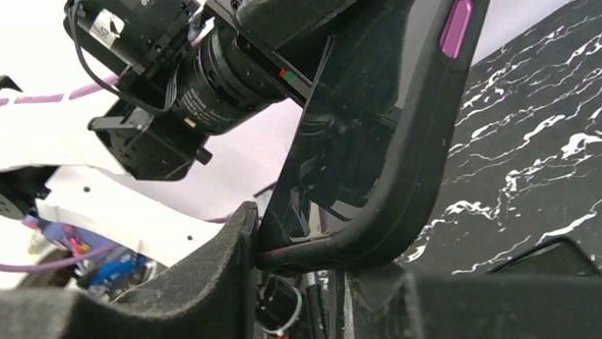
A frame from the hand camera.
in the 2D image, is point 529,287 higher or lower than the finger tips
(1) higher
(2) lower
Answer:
(2) lower
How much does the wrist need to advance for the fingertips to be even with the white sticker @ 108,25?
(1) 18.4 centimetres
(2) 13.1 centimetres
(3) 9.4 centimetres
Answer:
(2) 13.1 centimetres
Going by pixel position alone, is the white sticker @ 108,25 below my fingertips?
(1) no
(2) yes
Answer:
(1) no
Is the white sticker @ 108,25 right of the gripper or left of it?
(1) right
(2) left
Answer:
(2) left
